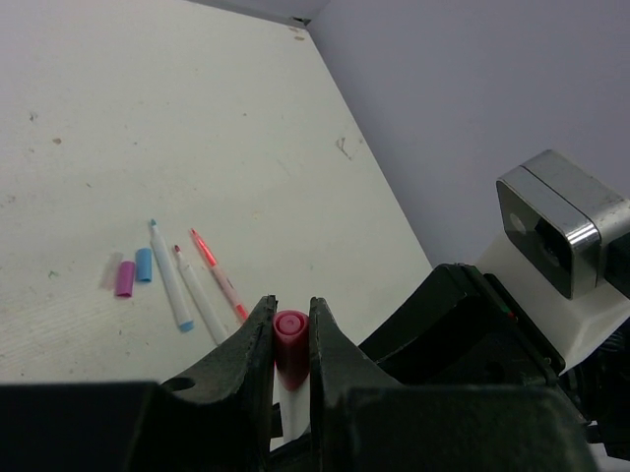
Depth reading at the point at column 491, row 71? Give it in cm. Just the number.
64.7
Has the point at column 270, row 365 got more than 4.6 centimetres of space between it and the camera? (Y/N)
Y
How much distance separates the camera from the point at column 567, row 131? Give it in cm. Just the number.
60.8
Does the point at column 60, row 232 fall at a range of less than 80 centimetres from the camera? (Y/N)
Y
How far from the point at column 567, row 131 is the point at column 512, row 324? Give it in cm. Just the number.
59.5
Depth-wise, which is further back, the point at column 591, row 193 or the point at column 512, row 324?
point at column 512, row 324
